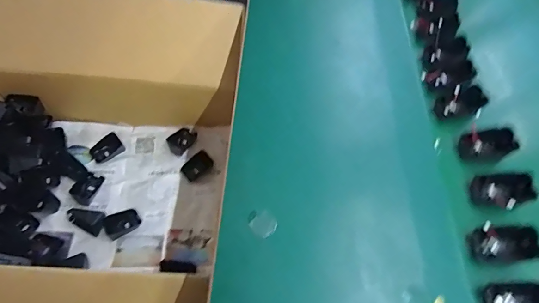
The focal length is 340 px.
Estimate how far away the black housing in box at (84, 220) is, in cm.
66.0
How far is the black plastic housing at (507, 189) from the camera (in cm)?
45.0
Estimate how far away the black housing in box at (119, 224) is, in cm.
66.8
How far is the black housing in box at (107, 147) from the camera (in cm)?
73.5
